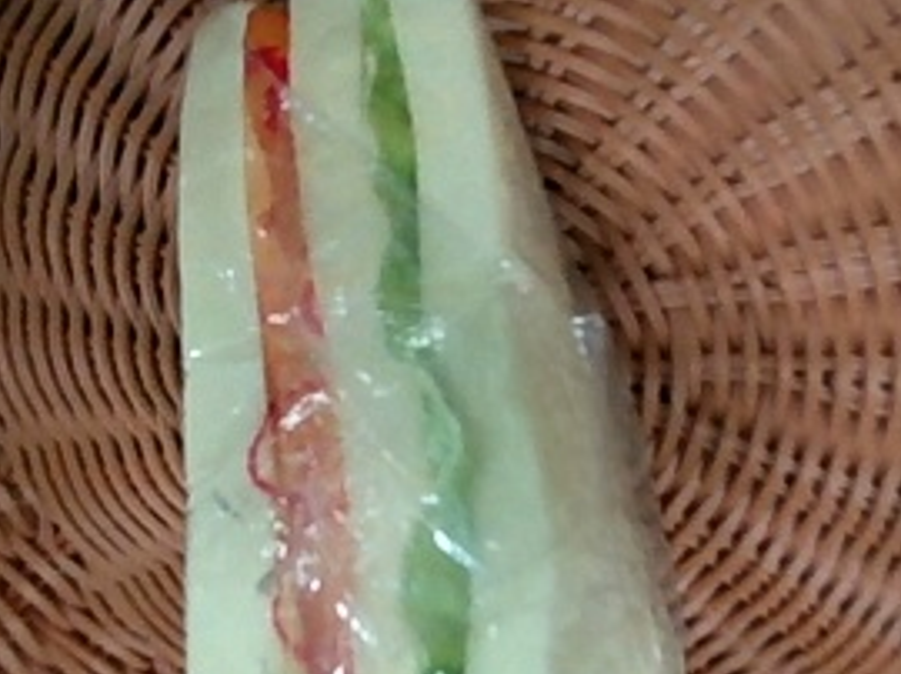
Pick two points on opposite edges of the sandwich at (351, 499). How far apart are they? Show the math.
Actual span ≈ 5.9 cm
Opposite edges: (187, 504), (637, 493)
Span in pixels = √((637 - 187)² + (504 - 493)²) = 450 px
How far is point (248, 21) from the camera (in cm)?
19.4
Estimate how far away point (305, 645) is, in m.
0.15
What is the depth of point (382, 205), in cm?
16.9
